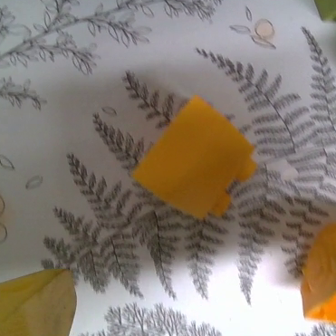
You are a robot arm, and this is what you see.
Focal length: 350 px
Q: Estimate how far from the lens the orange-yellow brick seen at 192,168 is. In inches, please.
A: 4.3
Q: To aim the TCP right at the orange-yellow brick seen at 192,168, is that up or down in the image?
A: up
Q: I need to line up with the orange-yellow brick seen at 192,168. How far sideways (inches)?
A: left: 0.3
